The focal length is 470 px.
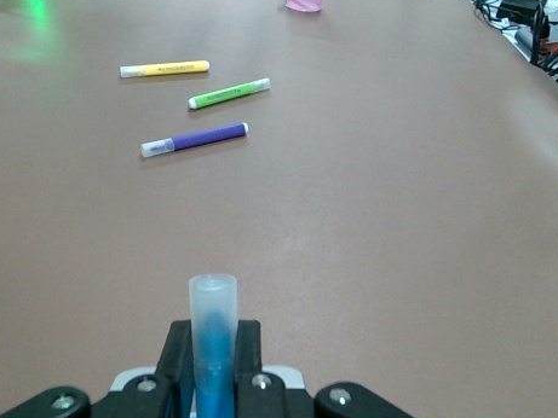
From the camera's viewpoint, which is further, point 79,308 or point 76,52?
point 76,52

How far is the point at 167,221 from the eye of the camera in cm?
43.9

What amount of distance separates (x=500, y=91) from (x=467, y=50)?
0.171m

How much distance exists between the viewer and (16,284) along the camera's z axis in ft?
1.191

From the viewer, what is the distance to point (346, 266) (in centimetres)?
42.2

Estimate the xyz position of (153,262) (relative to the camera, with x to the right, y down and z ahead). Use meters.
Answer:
(-0.108, 0.046, 0.398)

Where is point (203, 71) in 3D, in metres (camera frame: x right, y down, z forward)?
(-0.114, -0.209, 0.696)

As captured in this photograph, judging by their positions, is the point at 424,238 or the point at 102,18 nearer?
the point at 424,238

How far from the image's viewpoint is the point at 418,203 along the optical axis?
1.646 feet

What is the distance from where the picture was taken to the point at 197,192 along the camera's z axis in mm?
476

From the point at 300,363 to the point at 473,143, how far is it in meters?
0.407

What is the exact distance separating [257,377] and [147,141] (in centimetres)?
45.6

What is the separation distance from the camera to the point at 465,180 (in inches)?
21.46

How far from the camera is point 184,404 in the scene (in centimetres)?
13.7

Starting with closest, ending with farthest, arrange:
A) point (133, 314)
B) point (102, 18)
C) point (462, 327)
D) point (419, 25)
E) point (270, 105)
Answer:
point (133, 314) → point (462, 327) → point (270, 105) → point (102, 18) → point (419, 25)

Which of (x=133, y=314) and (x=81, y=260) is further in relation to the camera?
(x=81, y=260)

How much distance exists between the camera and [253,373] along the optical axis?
0.126 meters

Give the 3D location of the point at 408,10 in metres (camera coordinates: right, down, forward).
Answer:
(0.292, -0.451, 1.049)

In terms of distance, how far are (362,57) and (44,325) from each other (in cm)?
66.2

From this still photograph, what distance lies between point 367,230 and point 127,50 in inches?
20.14

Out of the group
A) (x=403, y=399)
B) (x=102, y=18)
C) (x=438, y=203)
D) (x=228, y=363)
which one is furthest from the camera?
(x=102, y=18)

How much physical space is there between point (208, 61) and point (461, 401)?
23.16 inches

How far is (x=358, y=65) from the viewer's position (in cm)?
77.4
